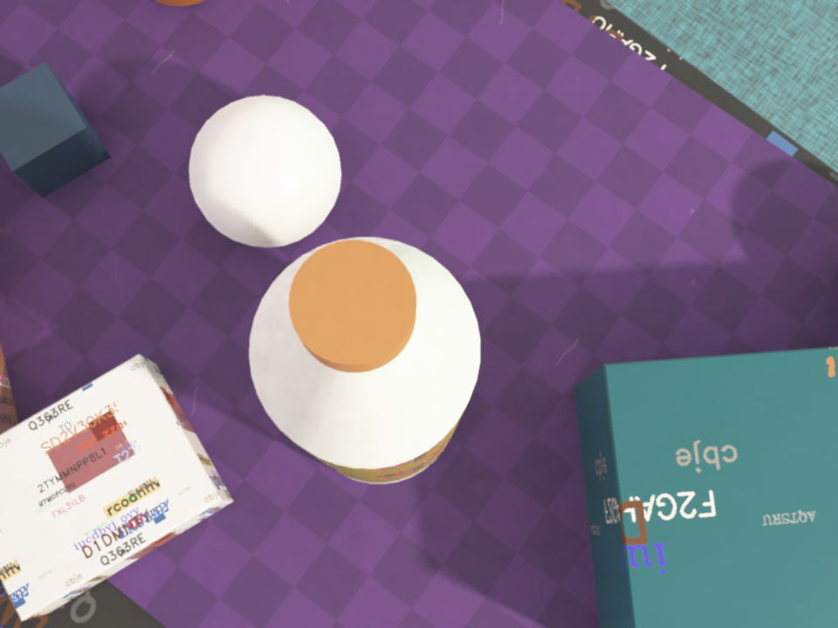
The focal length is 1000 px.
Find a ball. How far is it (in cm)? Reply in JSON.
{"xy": [264, 171], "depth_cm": 40.0}
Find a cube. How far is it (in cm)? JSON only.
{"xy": [45, 132], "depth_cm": 43.1}
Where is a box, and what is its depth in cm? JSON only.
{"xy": [98, 486], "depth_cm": 40.7}
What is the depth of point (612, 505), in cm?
38.1
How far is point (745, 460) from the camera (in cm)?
37.2
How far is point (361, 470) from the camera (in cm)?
32.3
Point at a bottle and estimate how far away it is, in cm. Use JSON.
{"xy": [364, 333], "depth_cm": 23.3}
